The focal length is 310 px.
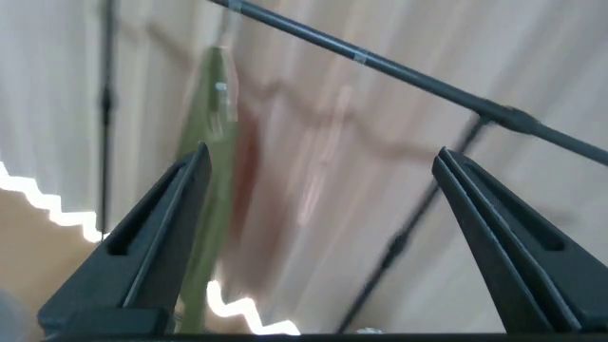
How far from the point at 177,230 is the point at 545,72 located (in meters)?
0.68

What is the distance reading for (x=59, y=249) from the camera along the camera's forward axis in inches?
43.24

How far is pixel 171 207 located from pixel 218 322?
115.8 centimetres

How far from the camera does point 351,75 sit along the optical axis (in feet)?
2.06

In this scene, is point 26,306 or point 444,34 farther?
point 26,306

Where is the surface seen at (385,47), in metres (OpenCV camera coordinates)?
(0.158, -0.237, 0.585)

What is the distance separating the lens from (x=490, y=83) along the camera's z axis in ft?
1.91

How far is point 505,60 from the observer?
1.819 feet

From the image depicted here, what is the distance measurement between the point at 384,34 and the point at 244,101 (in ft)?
1.09

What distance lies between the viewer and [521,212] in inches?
4.08

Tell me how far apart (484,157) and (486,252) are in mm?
648

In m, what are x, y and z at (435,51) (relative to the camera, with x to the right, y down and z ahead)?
(0.249, -0.224, 0.573)

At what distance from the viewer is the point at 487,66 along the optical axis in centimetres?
56.7

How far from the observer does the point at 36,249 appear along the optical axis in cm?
107.5

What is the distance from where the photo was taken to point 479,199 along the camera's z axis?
0.11 m

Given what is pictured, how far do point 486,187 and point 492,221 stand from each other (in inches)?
0.72

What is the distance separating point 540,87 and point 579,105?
3.23 inches

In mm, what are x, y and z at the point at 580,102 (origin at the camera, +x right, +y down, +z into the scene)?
(515, -129, 564)

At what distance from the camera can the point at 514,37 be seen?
0.53 meters
